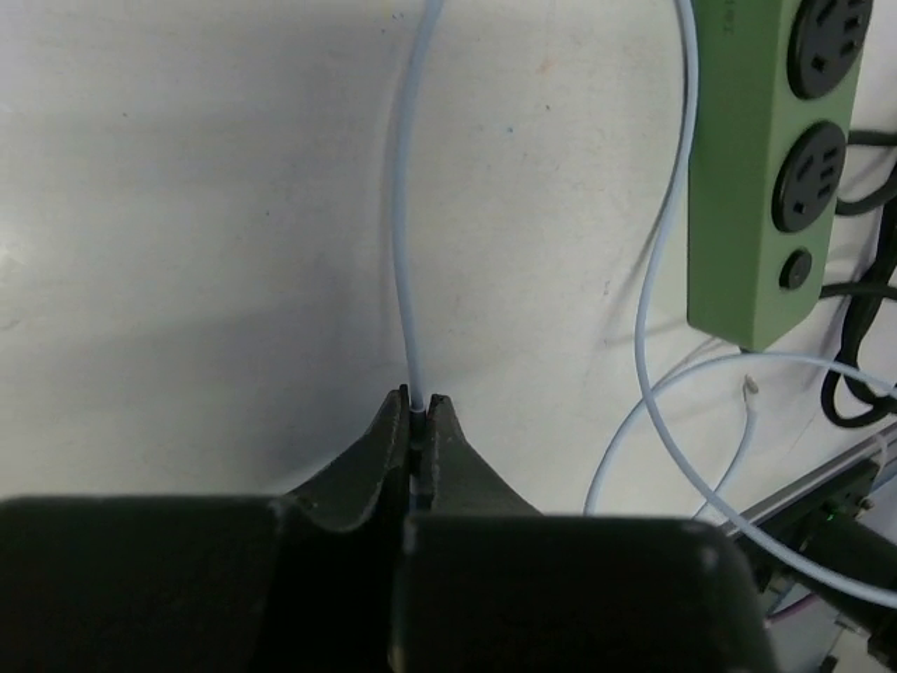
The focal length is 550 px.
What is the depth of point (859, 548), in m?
0.37
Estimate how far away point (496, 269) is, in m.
0.16
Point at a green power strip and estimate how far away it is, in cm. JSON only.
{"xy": [779, 59], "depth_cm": 15.1}
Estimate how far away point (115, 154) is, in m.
0.10
